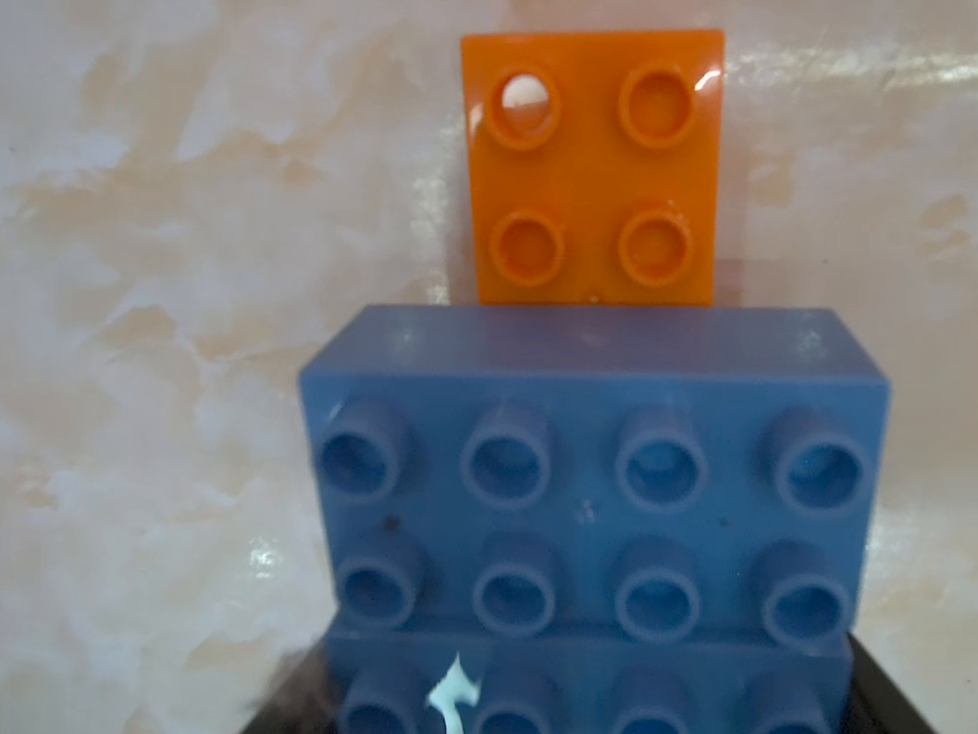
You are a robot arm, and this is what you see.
How far must you still advance to be level with the orange brick at pixel (570, 167)?
A: 29mm
B: 13mm
B: 13mm
From the wrist camera's point of view, how high or low is the orange brick at pixel (570, 167) relative to the gripper's aim?
A: 68mm down
B: 68mm up
B: 68mm up
